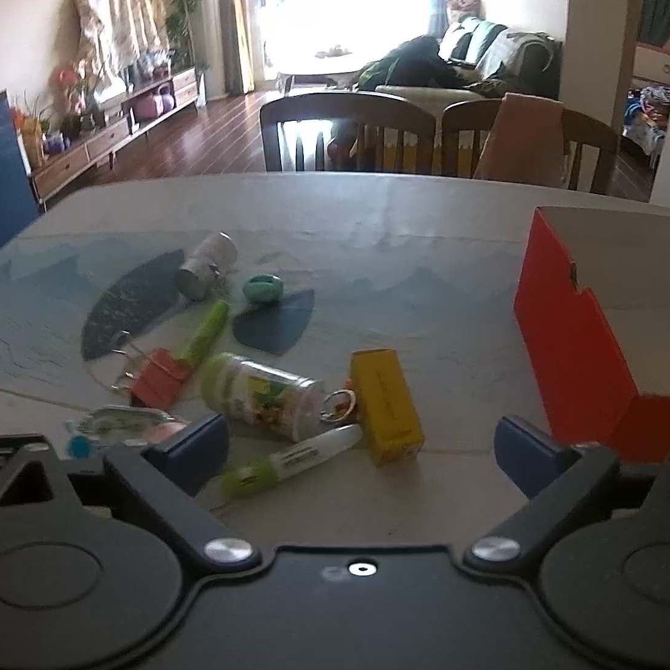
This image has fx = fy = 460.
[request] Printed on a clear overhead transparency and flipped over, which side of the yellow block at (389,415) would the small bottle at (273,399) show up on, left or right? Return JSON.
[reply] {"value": "right"}
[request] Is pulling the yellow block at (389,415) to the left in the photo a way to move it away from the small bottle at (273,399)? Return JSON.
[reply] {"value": "no"}
